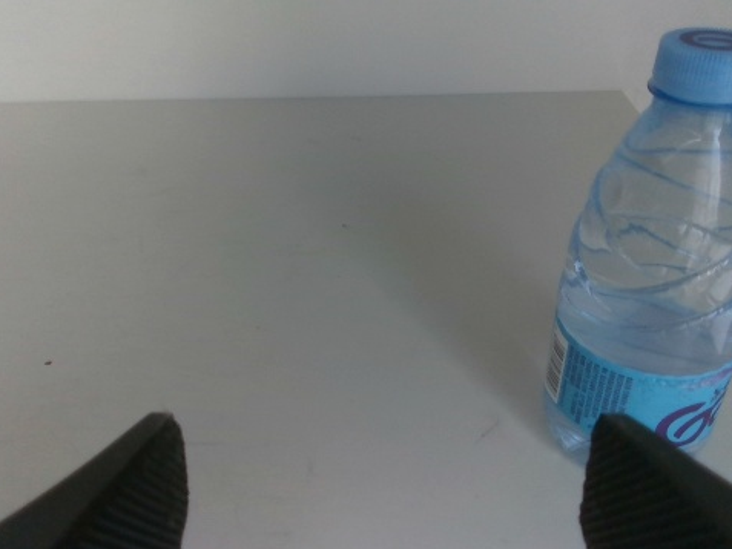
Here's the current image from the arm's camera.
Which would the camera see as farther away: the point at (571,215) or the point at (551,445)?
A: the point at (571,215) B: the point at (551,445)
A
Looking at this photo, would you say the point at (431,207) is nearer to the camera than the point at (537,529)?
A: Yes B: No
B
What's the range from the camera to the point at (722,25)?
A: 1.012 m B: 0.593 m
B
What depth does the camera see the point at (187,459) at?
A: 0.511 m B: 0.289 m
B
